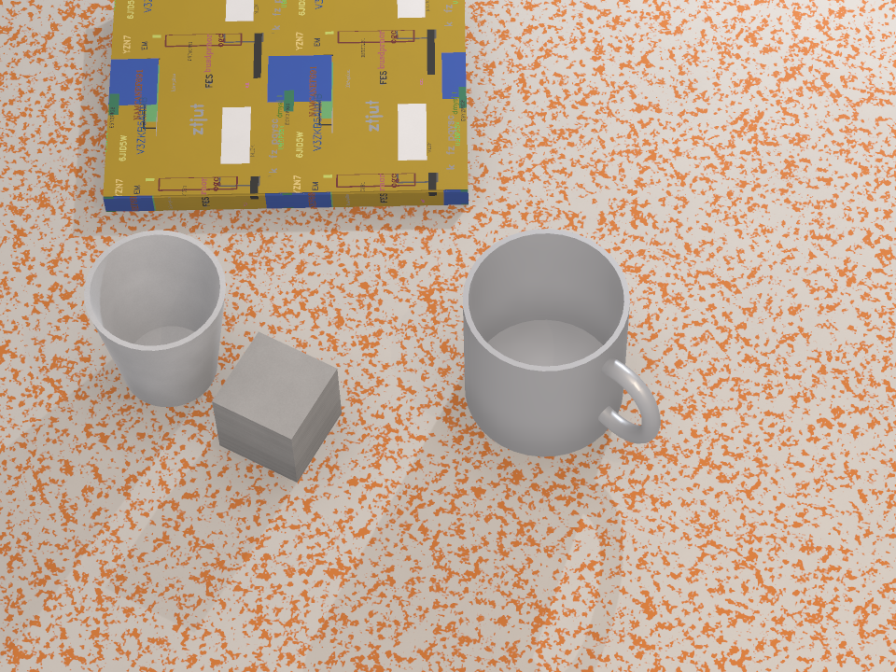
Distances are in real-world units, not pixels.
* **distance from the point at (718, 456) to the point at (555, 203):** 0.19 metres
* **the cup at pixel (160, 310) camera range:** 1.60 metres
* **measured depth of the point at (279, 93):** 1.68 metres
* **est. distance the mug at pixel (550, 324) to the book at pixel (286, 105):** 0.21 metres
